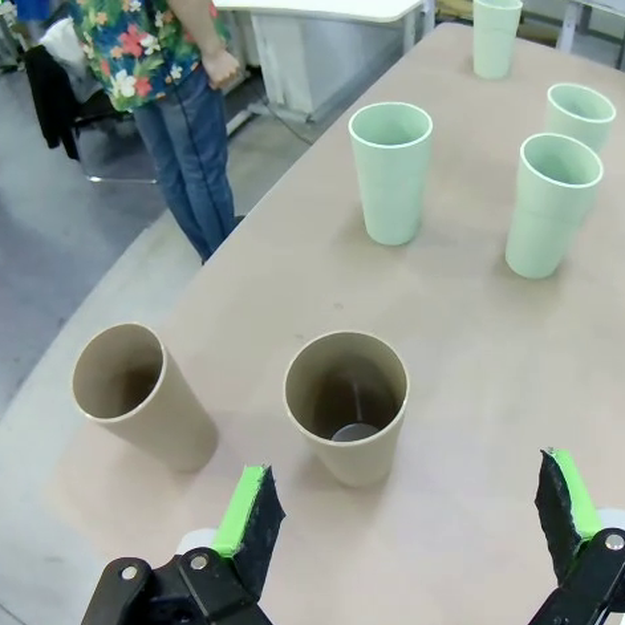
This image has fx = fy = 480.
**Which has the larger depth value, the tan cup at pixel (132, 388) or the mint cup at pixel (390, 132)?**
mint cup

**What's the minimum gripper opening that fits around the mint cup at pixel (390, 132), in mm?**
75

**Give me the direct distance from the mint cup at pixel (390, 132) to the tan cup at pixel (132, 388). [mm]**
384

